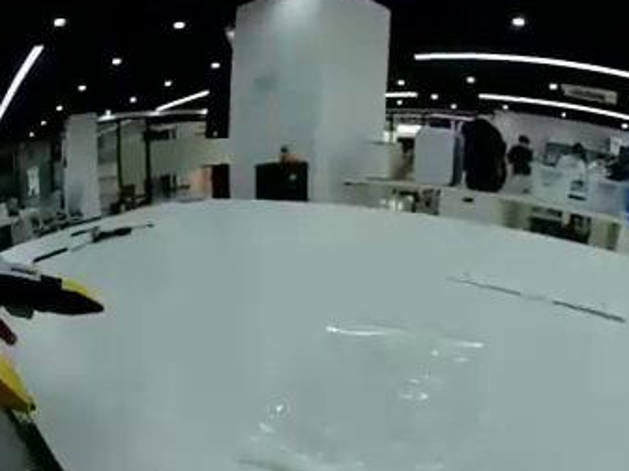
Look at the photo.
Report the depth value at the spot at pixel [272, 118]. Measure in metres.
=> 3.38 meters or so.
Estimate how far from the lens the spot at pixel [386, 184] is. Measure in metres.
=> Depth: 2.96 meters.
Any idea how far the spot at pixel [216, 328] is from the spot at pixel [386, 184] in metres?
=> I'd say 2.64 meters.
Can you tell how far the spot at pixel [467, 99] is from the camera in metres?
=> It's 5.49 meters away.
